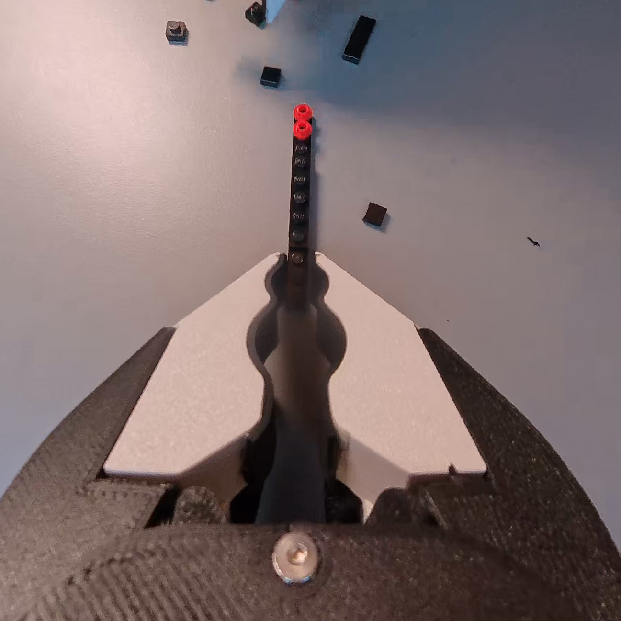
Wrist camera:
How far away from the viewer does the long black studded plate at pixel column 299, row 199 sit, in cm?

15.4 centimetres

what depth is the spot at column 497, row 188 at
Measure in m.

0.165 metres

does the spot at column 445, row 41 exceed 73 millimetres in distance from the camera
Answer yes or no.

Yes

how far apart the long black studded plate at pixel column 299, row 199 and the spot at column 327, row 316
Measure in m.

0.070 metres

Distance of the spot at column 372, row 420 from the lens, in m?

0.075 metres

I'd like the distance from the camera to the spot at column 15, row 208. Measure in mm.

153 millimetres

